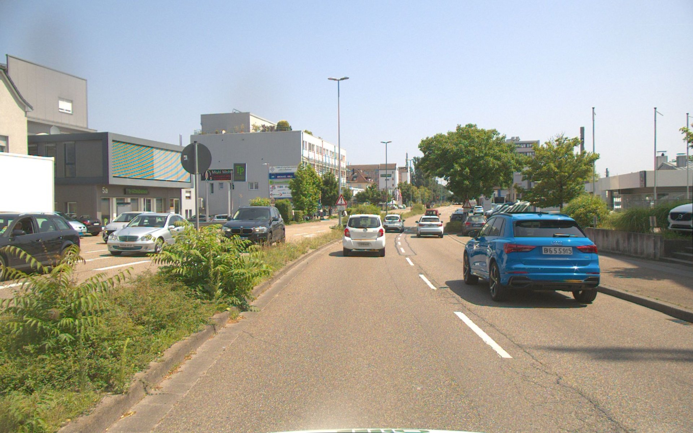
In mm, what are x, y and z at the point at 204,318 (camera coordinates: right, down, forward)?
(-1915, 1301, 7549)

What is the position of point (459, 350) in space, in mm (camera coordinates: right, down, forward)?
(1222, 1486, 6620)

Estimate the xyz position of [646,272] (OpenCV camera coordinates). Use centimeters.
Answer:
(721, 140, 1429)

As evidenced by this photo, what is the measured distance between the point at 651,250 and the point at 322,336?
15425mm

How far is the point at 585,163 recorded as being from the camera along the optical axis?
29598 mm

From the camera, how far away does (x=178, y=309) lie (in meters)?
6.64

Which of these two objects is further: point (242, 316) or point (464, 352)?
point (242, 316)

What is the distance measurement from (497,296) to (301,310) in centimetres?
405

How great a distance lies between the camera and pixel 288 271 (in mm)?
15529

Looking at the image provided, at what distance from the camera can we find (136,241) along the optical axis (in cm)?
1991

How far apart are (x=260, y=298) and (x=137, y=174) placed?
40.4 metres

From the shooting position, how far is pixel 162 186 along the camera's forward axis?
2014 inches

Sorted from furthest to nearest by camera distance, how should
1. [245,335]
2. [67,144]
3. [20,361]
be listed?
[67,144], [245,335], [20,361]

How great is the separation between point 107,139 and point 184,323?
40766 millimetres

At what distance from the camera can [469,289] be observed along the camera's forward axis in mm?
12090

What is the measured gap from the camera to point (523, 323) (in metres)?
8.45

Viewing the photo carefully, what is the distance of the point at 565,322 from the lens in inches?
332

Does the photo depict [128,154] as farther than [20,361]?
Yes

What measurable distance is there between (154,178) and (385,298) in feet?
142

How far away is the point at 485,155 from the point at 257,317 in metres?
39.0

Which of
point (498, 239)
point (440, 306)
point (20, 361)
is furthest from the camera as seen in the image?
point (498, 239)

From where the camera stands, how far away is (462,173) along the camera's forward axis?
4629cm
